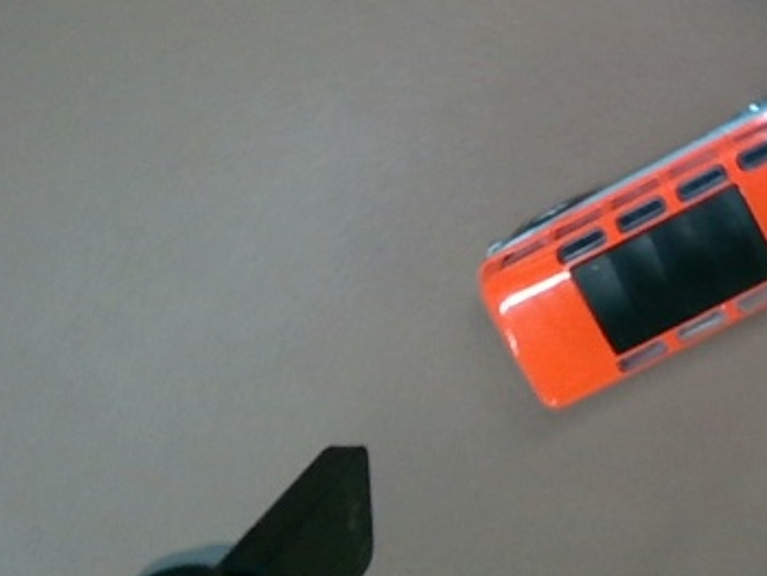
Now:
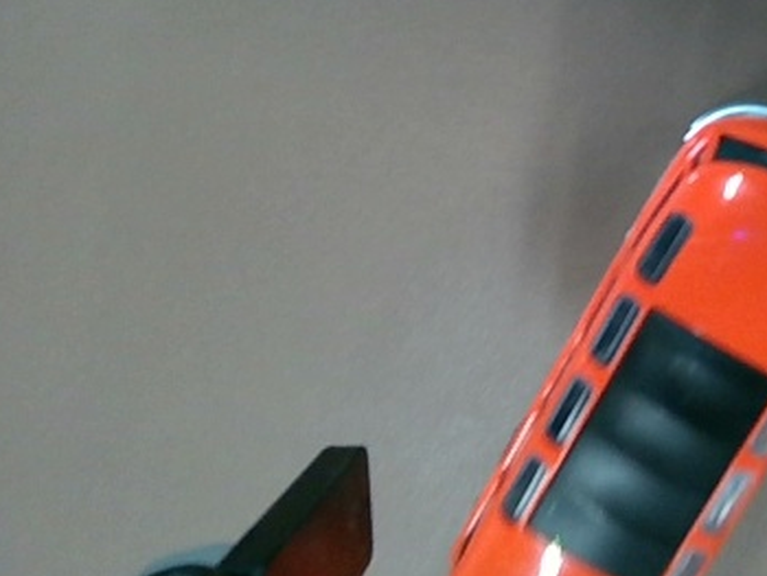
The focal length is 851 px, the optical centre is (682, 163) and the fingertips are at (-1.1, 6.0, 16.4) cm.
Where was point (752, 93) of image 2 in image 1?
out of view
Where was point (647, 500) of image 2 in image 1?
[657, 297]
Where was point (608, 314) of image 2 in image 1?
[702, 171]
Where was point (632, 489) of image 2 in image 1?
[654, 284]
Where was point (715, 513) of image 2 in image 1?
[690, 327]
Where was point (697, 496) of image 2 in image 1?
[689, 311]
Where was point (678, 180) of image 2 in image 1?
out of view
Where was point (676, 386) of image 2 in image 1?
[721, 239]
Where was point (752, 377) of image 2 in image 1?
out of view
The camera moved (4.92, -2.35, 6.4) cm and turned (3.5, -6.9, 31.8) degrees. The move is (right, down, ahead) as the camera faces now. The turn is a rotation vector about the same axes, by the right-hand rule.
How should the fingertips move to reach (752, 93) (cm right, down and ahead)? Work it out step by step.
In image 1: out of view, so can't triangulate
Depth ≈ 20.7 cm
Right of the camera = (x − centre x) × depth / focal length = (752 − 682) × 20.7 / 851 = 1.7 cm
Down from the camera = (y − centre y) × depth / focal length = (93 − 163) × 20.7 / 851 = -1.7 cm
From the fingertips = (right, down, depth) − fingertips = (1.7, -1.7, 20.7) − (-1.1, 6.0, 16.4) = (2.8, -7.7, 4.3) cm
Would the fingertips close on that exact spot? no
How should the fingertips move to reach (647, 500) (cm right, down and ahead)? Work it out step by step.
In image 1: (657, 297)
Lens distortion: small
With the camera's turn undone = (657, 297) rotated by (-3.5, 6.9, -31.8) degrees = (845, 314)
Shift in x = 845 − 647 = 198 px
Pixels from centre = 845 − 682 = 163 px
Depth = (focal length × move right − pixels from centre × move ahead) / shift = (851 × 4.92 − 163 × 6.4) / 198 = (4186.92 − 1043.2) / 198 = 3143.72 / 198 = 15.9 cm
Right of the camera = (x − centre x) × depth / focal length = (647 − 682) × 15.9 / 851 = -0.7 cm
Down from the camera = (y − centre y) × depth / focal length = (500 − 163) × 15.9 / 851 = 6.3 cm
From the fingertips = (right, down, depth) − fingertips = (-0.7, 6.3, 15.9) − (-1.1, 6.0, 16.4) = (0.4, 0.3, -0.5) cm
Would the fingertips close on that exact spot? yes
